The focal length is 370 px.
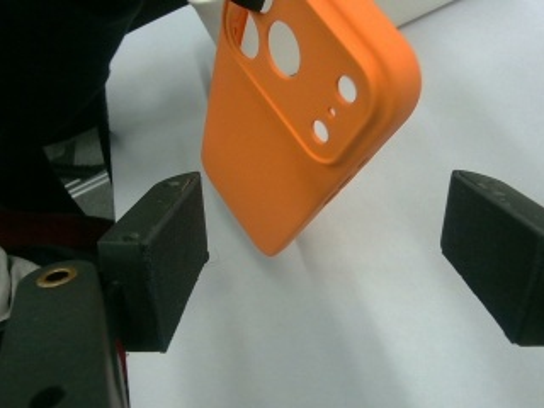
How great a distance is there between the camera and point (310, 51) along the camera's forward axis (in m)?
0.104

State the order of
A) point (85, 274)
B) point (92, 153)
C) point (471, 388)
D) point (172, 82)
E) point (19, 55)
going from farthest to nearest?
1. point (92, 153)
2. point (172, 82)
3. point (19, 55)
4. point (471, 388)
5. point (85, 274)

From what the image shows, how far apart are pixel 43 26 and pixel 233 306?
21.0 cm

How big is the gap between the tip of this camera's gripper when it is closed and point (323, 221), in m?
0.142

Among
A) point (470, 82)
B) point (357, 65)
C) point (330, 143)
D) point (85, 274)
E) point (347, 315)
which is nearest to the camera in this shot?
point (85, 274)

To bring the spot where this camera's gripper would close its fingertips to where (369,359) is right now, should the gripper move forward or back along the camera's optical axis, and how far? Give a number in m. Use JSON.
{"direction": "forward", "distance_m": 0.086}

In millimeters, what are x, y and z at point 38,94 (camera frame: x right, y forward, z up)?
(-164, 272, 78)

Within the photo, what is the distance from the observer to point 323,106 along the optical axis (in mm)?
111

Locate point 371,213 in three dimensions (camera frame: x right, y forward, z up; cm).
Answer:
(6.7, 24.4, -0.6)

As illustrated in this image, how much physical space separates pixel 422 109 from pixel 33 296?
0.906 feet

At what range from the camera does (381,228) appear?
0.235 metres

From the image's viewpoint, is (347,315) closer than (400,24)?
Yes

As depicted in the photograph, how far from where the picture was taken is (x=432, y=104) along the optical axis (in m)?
0.275

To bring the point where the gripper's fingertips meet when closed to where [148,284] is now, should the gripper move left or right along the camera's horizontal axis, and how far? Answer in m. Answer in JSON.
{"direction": "left", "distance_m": 0.041}

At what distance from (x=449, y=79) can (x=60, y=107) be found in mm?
301

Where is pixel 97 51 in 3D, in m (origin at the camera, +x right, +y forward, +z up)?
(-0.119, 0.262, 0.105)

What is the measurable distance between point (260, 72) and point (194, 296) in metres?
0.172

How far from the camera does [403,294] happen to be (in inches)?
8.24

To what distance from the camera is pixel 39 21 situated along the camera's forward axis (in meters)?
0.233

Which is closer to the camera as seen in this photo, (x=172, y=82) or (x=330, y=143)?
(x=330, y=143)

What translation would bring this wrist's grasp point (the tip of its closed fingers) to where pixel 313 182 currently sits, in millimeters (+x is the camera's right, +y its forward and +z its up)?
(-2, 23, 14)

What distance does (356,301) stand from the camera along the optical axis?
216 mm

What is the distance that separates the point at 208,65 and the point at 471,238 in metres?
0.360

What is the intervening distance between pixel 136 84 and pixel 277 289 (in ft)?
0.990

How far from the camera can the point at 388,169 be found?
0.845 ft

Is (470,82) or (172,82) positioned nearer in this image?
(470,82)

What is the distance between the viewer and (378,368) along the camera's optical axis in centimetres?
19.4
